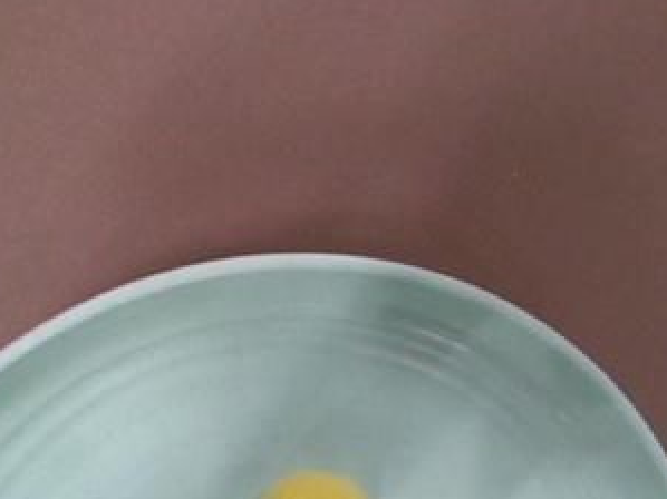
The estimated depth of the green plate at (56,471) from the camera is 18.6 cm.
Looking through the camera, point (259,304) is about 18.3 cm away.
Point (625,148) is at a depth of 21.9 cm.
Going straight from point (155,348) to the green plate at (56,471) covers 3.5 cm.
